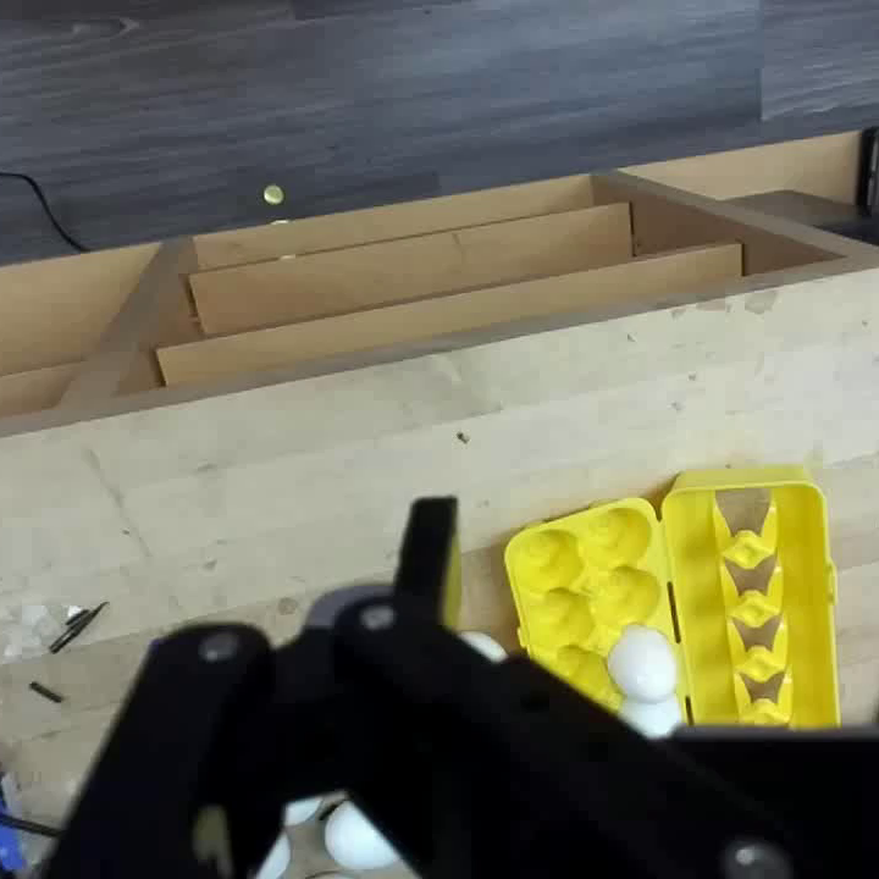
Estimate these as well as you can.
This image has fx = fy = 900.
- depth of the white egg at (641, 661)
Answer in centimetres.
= 60
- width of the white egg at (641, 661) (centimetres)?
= 5
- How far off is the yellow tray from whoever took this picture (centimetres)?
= 62
